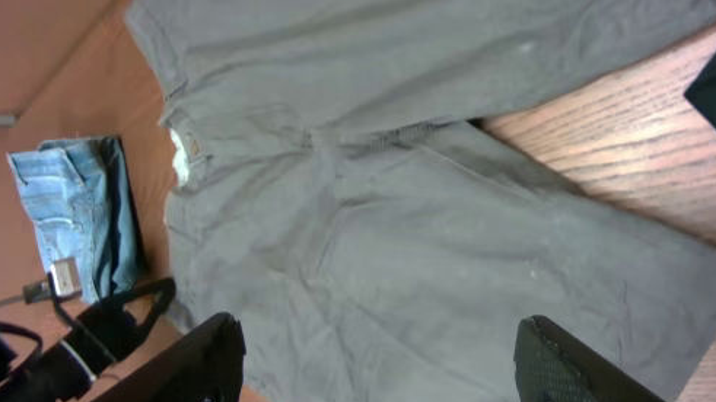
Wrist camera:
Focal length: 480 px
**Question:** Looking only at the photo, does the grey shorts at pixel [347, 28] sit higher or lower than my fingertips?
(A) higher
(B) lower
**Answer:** (A)

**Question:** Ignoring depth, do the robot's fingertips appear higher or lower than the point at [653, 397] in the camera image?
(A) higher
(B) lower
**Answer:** (A)

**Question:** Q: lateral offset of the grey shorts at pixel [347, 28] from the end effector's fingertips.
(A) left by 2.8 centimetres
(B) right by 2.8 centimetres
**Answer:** (A)

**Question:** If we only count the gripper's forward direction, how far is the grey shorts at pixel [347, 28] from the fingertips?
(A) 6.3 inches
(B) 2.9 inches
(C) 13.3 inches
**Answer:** (C)

